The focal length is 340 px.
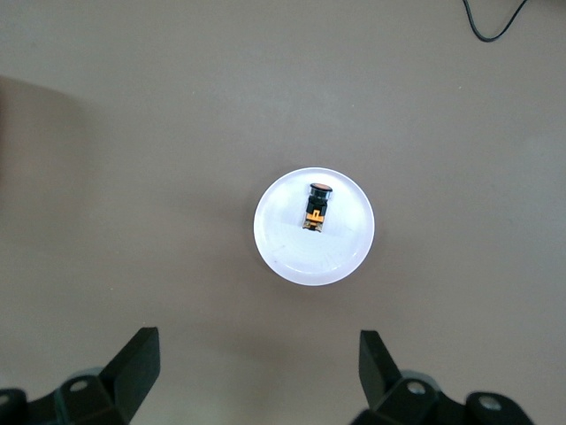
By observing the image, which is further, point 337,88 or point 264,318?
point 264,318

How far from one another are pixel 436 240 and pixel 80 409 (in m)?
0.531

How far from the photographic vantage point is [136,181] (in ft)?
1.743

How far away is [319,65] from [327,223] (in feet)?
0.776

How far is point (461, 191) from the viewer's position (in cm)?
52.4

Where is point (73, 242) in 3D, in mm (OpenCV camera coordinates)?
(-340, 45, 546)

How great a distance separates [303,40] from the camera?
49.5cm

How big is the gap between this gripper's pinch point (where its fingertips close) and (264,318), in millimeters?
413

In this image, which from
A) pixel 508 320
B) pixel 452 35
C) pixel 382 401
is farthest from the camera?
pixel 508 320

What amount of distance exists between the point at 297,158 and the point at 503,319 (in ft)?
1.397

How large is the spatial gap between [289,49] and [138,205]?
1.087 feet

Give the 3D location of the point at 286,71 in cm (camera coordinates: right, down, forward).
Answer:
(0.1, -21.0, 50.2)

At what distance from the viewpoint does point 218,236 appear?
0.542 m

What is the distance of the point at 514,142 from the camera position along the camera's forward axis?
0.511 metres

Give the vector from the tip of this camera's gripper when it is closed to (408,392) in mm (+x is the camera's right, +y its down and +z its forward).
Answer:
(48, -6, -61)

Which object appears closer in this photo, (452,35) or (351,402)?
(452,35)

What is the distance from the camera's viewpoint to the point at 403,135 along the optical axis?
1.684 feet

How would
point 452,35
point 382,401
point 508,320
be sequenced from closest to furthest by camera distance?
point 382,401, point 452,35, point 508,320

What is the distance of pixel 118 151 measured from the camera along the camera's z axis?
52.5 centimetres

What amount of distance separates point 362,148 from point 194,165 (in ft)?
0.846

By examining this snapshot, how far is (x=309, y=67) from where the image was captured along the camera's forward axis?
0.501 m

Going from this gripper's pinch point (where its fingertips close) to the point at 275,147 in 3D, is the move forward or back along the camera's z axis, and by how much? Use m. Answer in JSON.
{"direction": "forward", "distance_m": 0.357}

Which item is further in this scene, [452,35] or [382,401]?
[452,35]

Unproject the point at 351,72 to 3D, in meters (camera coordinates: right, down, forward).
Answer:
(0.097, -0.208, 0.501)

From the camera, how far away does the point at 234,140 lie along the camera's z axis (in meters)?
0.521

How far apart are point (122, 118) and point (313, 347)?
474mm

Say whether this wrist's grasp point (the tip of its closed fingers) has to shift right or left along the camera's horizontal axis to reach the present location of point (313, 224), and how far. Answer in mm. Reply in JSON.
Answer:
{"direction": "right", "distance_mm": 53}
